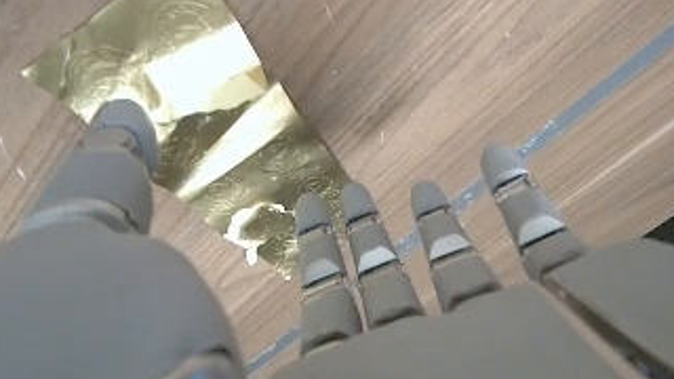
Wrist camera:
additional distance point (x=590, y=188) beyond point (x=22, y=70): 20.9 cm
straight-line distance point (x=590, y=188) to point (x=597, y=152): 4.4 cm
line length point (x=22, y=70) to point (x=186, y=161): 7.4 cm
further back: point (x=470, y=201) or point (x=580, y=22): Point (x=470, y=201)
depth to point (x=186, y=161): 23.1 cm
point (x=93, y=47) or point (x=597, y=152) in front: Point (x=93, y=47)
